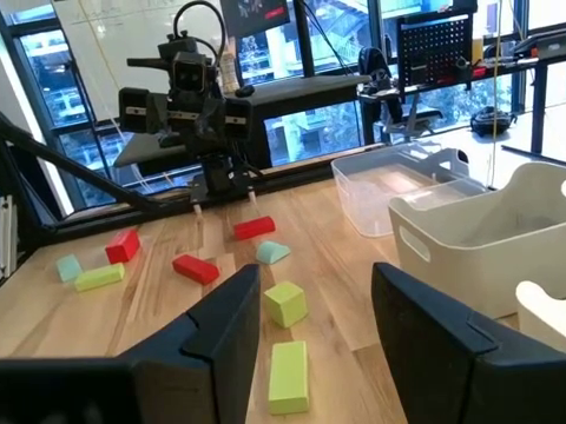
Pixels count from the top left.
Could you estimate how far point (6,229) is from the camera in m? 0.65 m
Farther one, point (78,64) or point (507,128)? point (507,128)
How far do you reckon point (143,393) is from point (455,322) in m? 0.05 m
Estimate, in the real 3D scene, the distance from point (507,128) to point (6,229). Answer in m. 3.95 m
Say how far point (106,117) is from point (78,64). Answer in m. 0.43 m
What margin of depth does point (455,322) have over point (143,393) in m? 0.03 m
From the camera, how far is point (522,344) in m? 0.06 m
